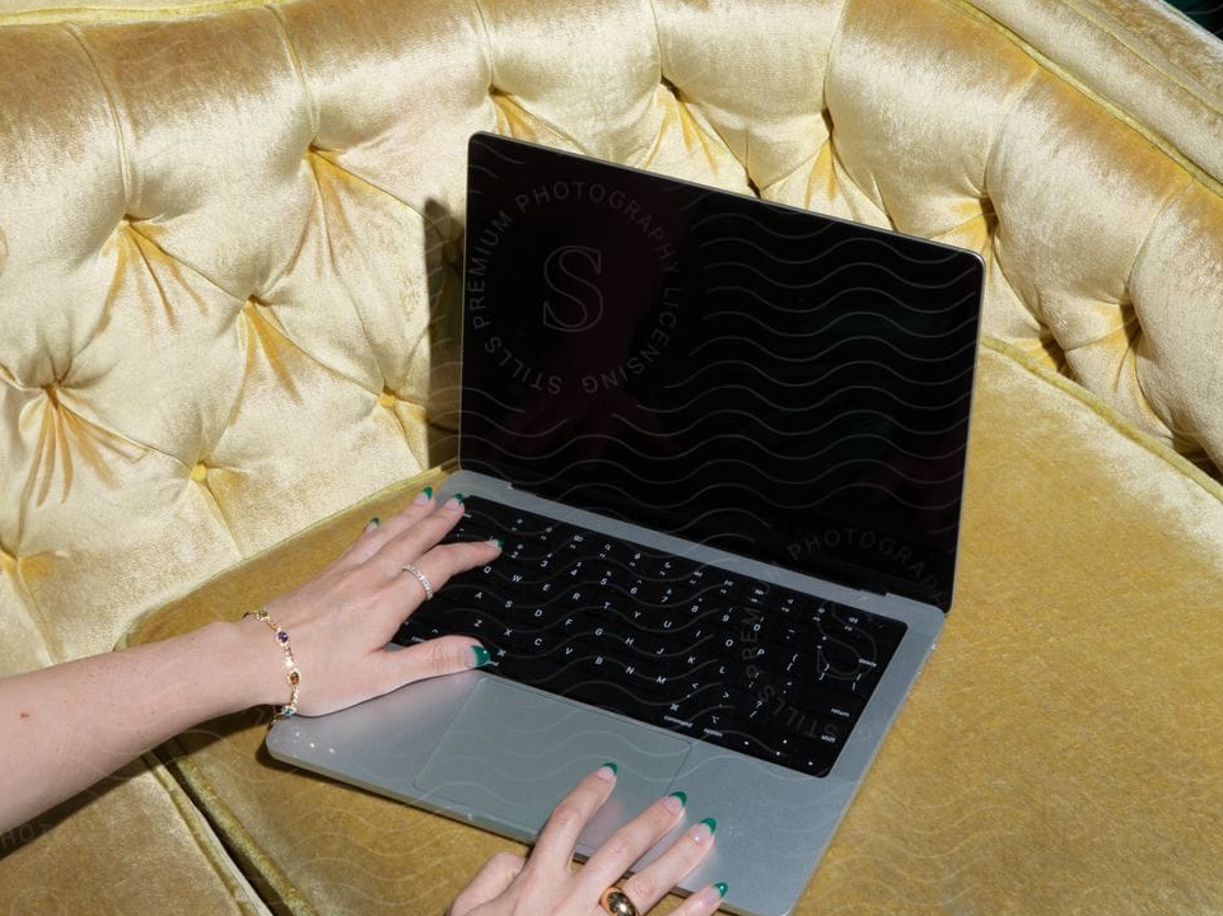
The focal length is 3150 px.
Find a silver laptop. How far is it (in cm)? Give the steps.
Pixel: (681, 510)
Opposite edges: (584, 854), (756, 201)
Apparent span = sqrt((756 - 584)^2 + (854 - 201)^2) = 675 px
True span: about 39.0 cm
Distance from the camera = focal length * true span / apparent span = 3150 * 39.0 / 675 = 182.0 cm
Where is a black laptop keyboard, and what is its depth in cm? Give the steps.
Pixel: (663, 639)
Opposite edges: (457, 579), (868, 693)
Apparent span = sqrt((868 - 457)^2 + (693 - 579)^2) = 427 px
True span: about 24.8 cm
Distance from the camera = focal length * true span / apparent span = 3150 * 24.8 / 427 = 183.0 cm
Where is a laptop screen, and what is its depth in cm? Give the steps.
Pixel: (718, 367)
Opposite edges: (466, 256), (960, 471)
Apparent span = sqrt((960 - 466)^2 + (471 - 256)^2) = 539 px
True span: about 31.4 cm
Distance from the camera = focal length * true span / apparent span = 3150 * 31.4 / 539 = 183.5 cm
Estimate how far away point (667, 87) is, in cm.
205.0
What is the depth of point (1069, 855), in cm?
171.6
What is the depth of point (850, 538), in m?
1.847
